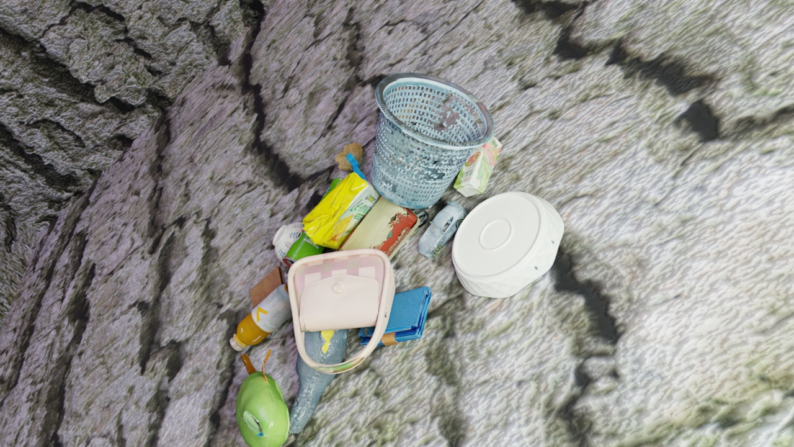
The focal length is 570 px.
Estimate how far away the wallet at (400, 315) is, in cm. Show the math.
Opposite edges: (360, 329), (427, 313)
True size parallel to the image plane ≈ 12.6 cm
Size in pixels = √((427 − 360)² + (329 − 313)²) = 69 px
Depth = focal length × true size ÷ size in pixels = 570 × 12.6 ÷ 69 = 104.1 cm
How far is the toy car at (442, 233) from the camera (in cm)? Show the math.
Opposite edges: (459, 204), (423, 255)
True size parallel to the image plane ≈ 12.1 cm
Size in pixels = √((459 − 423)² + (255 − 204)²) = 62 px
Depth = focal length × true size ÷ size in pixels = 570 × 12.1 ÷ 62 = 111.2 cm
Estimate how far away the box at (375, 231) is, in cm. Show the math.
Opposite edges: (383, 196), (340, 250)
True size parallel to the image plane ≈ 13.9 cm
Size in pixels = √((383 − 340)² + (250 − 196)²) = 69 px
Depth = focal length × true size ÷ size in pixels = 570 × 13.9 ÷ 69 = 114.8 cm
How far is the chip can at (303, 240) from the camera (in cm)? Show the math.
Opposite edges: (342, 178), (286, 266)
True size parallel to the image plane ≈ 24.0 cm
Size in pixels = √((342 − 286)² + (266 − 178)²) = 104 px
Depth = focal length × true size ÷ size in pixels = 570 × 24.0 ÷ 104 = 131.5 cm
